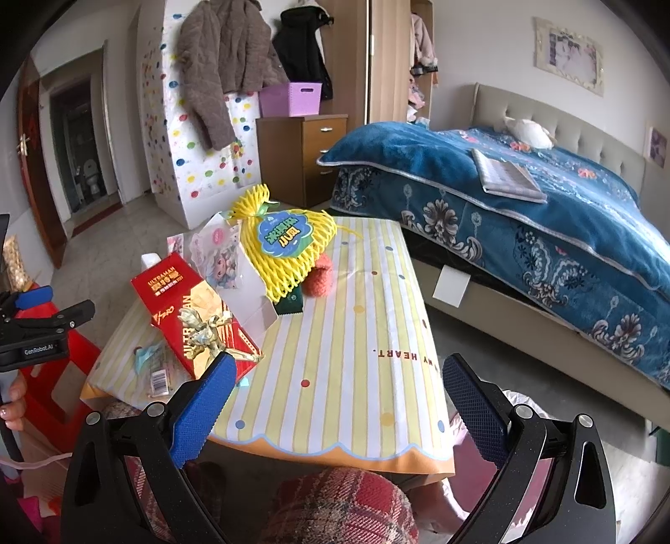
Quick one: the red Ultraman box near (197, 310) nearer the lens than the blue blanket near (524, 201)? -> yep
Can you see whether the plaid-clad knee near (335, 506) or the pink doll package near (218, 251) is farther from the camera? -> the pink doll package
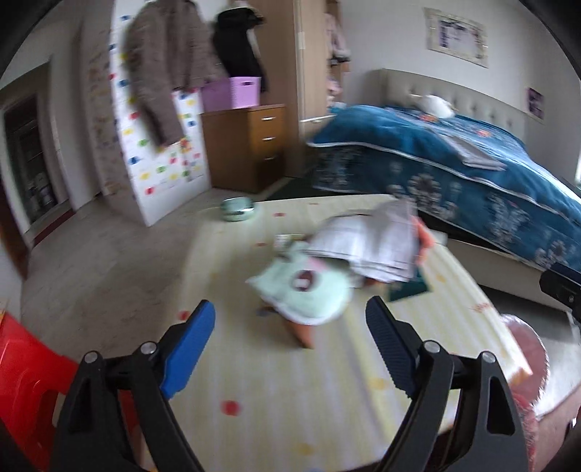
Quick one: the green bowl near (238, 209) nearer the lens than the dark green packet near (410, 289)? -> nope
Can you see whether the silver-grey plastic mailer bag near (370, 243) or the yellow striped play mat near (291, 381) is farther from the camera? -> the silver-grey plastic mailer bag
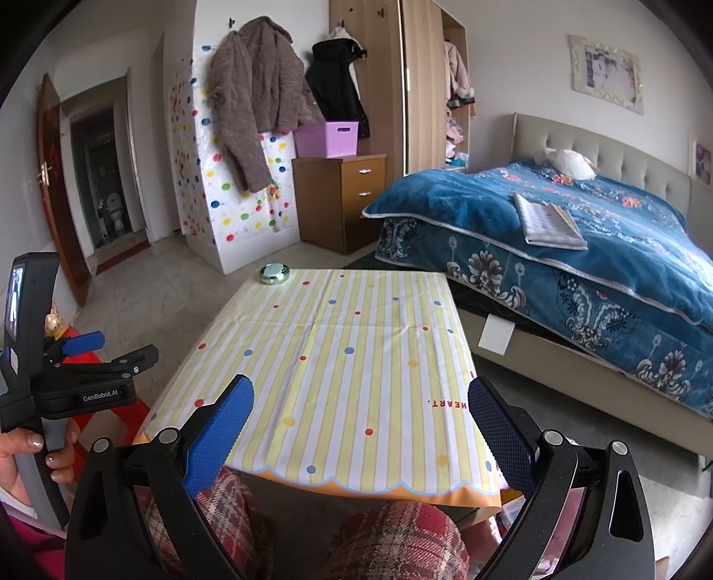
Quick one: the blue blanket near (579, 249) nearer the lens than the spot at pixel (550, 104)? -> yep
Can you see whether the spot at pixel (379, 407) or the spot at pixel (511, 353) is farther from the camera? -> the spot at pixel (511, 353)
